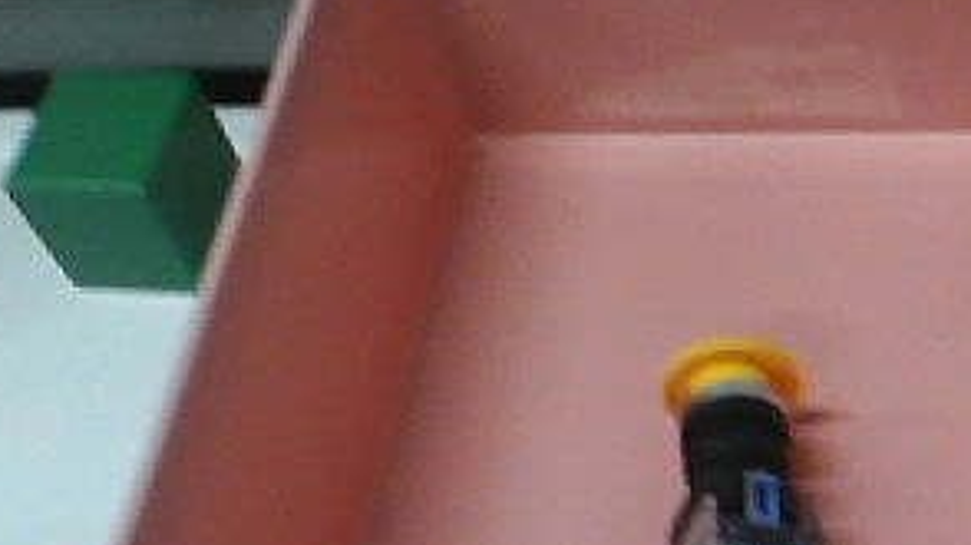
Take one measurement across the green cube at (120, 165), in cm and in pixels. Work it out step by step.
Physical span ~ 6.7 cm
Opposite edges: (120, 74), (120, 285)
Span in the image = 285 - 74 = 211 px
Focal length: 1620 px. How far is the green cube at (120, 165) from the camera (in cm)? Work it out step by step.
Depth = focal length * physical span / span in the image = 1620 * 6.7 / 211 = 51.4 cm
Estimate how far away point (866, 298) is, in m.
0.476
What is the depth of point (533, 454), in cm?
46.3
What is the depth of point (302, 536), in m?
0.421
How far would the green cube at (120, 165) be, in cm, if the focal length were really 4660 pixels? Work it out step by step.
Depth = focal length * physical span / span in the image = 4660 * 6.7 / 211 = 148.0 cm
